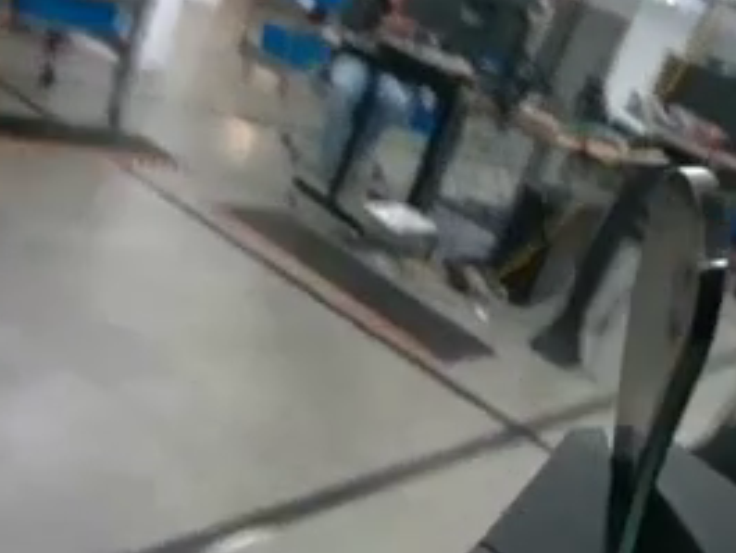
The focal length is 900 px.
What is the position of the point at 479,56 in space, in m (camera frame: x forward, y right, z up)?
(4.235, 0.530, 1.025)

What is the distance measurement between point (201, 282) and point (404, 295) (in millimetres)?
881

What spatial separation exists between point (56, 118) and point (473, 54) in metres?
1.934

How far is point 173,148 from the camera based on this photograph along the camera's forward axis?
4653mm

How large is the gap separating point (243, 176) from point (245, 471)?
2526 millimetres

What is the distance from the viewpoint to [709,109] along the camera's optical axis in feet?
15.912

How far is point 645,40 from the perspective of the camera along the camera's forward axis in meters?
4.905

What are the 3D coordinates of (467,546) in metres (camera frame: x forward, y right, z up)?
(2.273, 0.257, -0.689)

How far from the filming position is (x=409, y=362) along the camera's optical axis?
3233mm

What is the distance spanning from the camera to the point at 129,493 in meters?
2.079

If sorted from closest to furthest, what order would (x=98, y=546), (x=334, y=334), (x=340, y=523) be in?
(x=98, y=546) → (x=340, y=523) → (x=334, y=334)

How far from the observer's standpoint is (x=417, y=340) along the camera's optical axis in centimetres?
343.0

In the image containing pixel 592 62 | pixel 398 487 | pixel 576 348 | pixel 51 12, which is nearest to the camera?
pixel 398 487

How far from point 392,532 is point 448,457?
50.1cm

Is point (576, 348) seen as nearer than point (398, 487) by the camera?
No

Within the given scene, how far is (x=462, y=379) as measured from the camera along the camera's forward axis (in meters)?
3.232

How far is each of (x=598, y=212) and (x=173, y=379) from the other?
2157mm

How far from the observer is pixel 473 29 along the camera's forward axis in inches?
164.75

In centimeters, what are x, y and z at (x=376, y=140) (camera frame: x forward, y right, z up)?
(459.6, 6.1, 67.5)

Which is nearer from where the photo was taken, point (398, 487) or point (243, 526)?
point (243, 526)

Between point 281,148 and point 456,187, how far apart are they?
3.572 ft

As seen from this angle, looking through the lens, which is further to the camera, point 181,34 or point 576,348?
point 181,34

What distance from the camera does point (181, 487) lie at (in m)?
2.159
